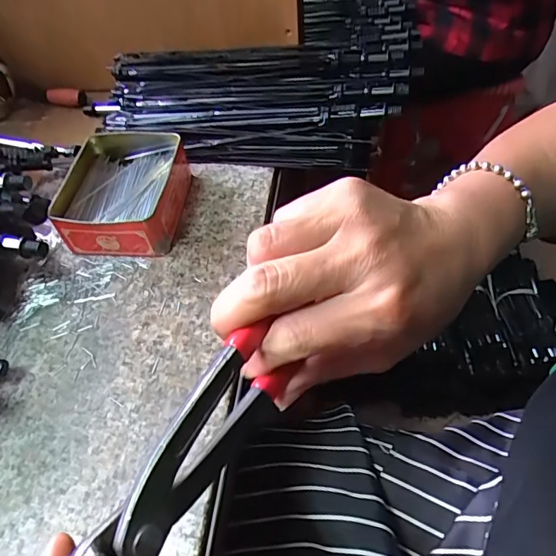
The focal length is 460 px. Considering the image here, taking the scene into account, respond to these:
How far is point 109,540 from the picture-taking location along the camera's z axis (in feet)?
0.48

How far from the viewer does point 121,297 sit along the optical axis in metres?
0.39

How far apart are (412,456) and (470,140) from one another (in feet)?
3.84

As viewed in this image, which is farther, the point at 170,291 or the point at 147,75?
the point at 147,75

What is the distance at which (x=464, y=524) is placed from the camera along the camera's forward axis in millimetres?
384

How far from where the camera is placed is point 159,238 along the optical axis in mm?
402

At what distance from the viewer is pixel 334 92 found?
0.46 meters

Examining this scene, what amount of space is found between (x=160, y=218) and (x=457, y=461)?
1.171 feet

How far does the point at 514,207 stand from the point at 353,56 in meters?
0.29

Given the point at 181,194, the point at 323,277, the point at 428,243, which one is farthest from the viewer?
the point at 181,194

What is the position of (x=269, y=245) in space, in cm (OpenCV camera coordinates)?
(-0.3, -1.3, 18.2)

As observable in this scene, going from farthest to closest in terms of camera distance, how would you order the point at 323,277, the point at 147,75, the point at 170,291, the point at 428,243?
the point at 147,75 → the point at 170,291 → the point at 428,243 → the point at 323,277

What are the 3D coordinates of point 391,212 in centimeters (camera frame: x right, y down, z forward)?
(4.9, -2.8, 19.9)

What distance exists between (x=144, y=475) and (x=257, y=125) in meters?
0.38

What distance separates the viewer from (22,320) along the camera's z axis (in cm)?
38.7

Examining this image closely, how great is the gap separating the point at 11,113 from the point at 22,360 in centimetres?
40.4

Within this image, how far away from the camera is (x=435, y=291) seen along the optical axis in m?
0.19

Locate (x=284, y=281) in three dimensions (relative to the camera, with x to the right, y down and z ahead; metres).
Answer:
(0.002, 0.001, 0.170)

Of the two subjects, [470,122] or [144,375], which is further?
[470,122]

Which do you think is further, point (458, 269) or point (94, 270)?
point (94, 270)

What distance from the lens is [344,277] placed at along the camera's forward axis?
0.18m

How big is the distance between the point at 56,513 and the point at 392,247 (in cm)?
27.3

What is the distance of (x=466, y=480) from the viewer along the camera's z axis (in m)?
0.42
